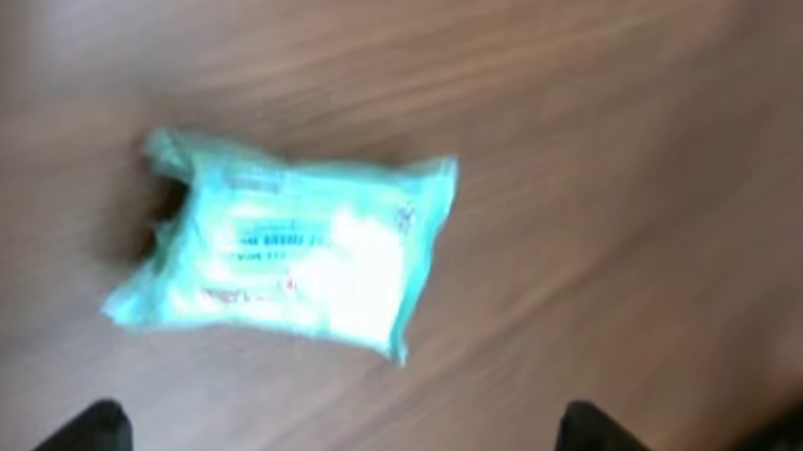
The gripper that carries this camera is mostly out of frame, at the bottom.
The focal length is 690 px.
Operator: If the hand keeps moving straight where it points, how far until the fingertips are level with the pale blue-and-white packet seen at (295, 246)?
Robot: 16.1 centimetres.
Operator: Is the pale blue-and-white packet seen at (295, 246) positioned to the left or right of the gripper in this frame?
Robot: Left.
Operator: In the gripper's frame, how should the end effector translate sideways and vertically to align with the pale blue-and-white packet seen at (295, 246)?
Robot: 1.4 centimetres left, 6.4 centimetres down.
